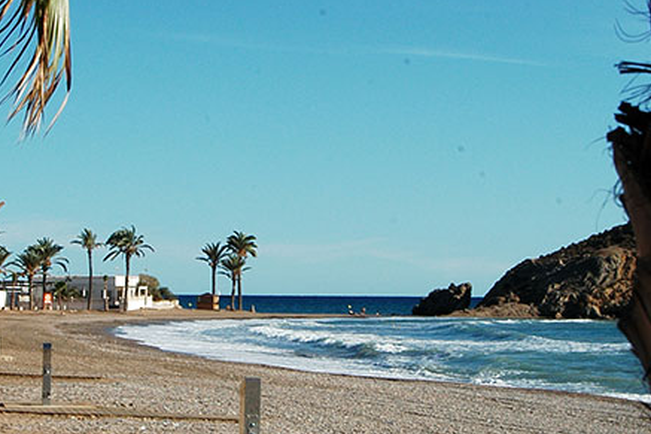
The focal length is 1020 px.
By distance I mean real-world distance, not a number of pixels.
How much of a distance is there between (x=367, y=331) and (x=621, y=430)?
52.1 m

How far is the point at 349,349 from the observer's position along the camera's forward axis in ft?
162

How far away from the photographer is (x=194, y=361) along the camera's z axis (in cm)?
3559

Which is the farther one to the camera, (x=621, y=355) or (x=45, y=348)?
(x=621, y=355)

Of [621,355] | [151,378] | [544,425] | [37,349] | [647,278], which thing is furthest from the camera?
[621,355]

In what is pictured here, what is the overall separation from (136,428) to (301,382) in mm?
12975

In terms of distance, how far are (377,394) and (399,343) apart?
30088 mm

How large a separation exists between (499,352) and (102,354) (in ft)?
61.9

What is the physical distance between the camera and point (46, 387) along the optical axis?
1596 centimetres

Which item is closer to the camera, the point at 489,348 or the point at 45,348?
the point at 45,348

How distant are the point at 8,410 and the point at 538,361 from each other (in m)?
30.1

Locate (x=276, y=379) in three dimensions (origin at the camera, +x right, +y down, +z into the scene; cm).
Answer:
(-134, 440, 2763)

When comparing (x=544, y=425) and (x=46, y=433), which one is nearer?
(x=46, y=433)

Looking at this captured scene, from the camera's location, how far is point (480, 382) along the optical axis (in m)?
31.6

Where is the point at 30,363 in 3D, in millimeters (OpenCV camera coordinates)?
(-8062, 3994, 27505)

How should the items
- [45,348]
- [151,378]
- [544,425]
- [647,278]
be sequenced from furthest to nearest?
[151,378] > [544,425] > [45,348] > [647,278]

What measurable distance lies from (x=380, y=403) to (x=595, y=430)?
471 cm

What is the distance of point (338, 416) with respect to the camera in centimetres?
1812

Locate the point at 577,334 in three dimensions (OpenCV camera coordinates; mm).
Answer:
(17534, 8217, 72532)

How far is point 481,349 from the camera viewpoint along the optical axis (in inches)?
1945

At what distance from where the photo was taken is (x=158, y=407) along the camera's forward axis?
17.4 metres

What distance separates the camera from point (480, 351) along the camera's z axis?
4798 cm

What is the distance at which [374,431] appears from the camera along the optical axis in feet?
52.8
